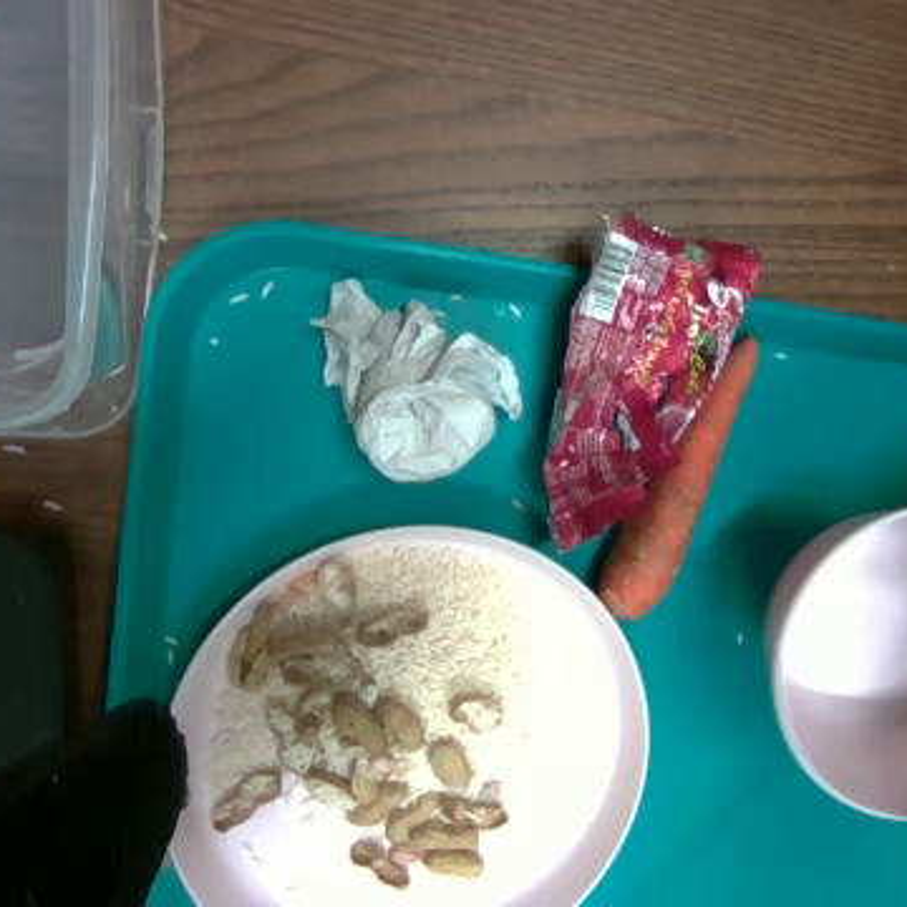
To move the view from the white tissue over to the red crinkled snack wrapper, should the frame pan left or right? right
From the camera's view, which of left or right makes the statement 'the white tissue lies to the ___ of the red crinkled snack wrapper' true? left
